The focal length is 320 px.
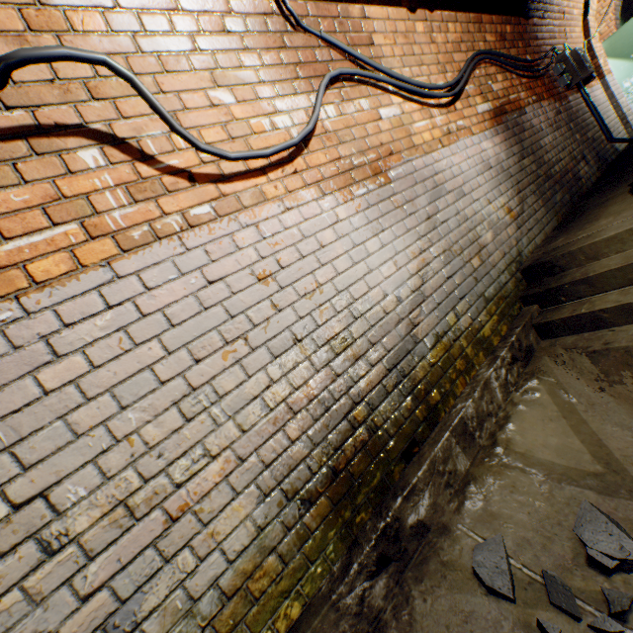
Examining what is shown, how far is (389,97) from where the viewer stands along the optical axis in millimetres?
2533

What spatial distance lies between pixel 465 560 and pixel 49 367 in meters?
1.88

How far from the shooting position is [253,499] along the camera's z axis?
135 centimetres

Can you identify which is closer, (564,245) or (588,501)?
(588,501)

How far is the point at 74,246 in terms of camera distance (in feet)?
4.09

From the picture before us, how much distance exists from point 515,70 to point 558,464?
4.81m

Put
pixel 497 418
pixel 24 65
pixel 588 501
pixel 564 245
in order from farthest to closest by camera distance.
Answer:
pixel 564 245 → pixel 497 418 → pixel 588 501 → pixel 24 65

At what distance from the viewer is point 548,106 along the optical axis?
14.6 ft

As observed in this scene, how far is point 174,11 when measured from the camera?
5.25 feet

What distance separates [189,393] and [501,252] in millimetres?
2827

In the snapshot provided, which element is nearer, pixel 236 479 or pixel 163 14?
pixel 236 479

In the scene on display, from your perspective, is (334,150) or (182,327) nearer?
(182,327)

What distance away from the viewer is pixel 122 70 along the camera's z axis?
4.05 feet

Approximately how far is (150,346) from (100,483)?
0.51 meters

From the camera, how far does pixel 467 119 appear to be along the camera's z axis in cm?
315

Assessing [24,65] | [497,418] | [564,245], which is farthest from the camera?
[564,245]

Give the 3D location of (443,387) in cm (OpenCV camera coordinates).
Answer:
(83, 46, 206)

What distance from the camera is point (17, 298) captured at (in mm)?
1127

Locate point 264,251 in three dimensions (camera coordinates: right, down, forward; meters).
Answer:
(-0.27, -0.34, 1.67)

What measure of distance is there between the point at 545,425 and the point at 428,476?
82 centimetres

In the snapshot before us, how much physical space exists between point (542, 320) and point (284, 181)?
224 cm

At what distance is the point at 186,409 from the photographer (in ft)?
4.29

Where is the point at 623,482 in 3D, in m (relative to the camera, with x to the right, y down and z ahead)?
(1.47, 0.80, 1.52)
